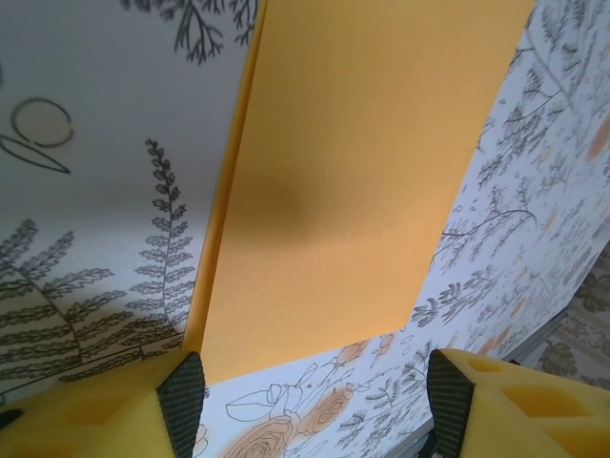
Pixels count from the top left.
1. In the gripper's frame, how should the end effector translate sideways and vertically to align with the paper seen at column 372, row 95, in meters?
To center the paper seen at column 372, row 95 on the tool axis, the gripper moves 0.014 m right and 0.061 m up.
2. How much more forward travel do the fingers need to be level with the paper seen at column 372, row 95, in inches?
The paper seen at column 372, row 95: 1.2 in.
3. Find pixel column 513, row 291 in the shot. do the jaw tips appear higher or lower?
In the shot, the jaw tips appear lower than pixel column 513, row 291.
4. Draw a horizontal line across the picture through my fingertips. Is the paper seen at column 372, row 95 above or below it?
In the picture, the paper seen at column 372, row 95 is above the fingertips.
